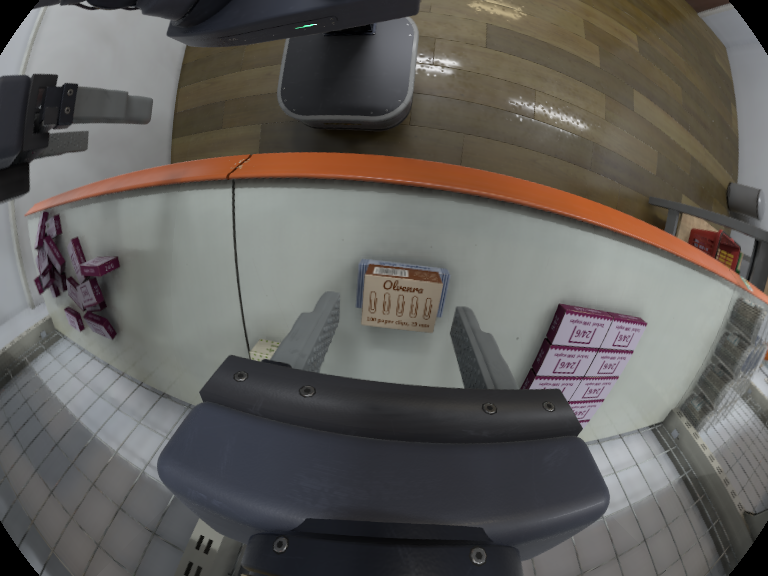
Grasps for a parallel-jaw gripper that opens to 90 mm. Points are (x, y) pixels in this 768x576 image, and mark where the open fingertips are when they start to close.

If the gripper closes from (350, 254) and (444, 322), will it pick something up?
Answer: Yes

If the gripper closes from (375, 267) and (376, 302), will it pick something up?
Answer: No

